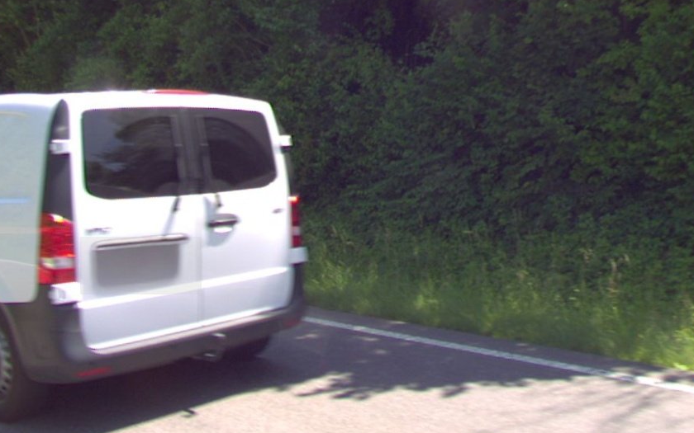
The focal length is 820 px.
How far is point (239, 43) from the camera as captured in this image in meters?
16.7

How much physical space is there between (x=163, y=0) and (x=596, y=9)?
11481 millimetres

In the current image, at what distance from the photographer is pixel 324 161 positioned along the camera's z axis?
3.26m

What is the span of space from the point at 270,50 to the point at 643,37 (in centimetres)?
944

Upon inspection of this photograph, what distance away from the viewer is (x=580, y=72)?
10.7 metres

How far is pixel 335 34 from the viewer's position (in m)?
16.2

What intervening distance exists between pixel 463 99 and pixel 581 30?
217 centimetres

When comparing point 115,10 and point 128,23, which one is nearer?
point 128,23

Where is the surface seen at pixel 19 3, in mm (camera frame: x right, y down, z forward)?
(-8412, -5351, 21309)

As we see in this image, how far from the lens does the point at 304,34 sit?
1519cm

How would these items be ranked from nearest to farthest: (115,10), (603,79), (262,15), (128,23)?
(603,79) < (262,15) < (128,23) < (115,10)

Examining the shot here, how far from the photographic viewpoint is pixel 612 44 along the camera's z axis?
1040 cm

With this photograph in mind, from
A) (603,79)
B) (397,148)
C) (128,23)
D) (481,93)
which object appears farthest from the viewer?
(128,23)

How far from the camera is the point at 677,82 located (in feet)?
31.2

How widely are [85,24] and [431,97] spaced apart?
1137 cm

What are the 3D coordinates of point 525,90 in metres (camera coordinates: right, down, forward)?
(2.52, -1.74, 11.39)

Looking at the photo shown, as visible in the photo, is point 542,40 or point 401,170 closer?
point 401,170

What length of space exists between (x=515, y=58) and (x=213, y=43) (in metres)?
6.54

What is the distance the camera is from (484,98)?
11.8 m

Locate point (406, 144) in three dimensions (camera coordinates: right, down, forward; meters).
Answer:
(0.27, -0.31, 3.57)

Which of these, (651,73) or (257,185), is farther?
(651,73)

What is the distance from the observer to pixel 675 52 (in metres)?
9.64

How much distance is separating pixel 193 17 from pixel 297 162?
14.7m
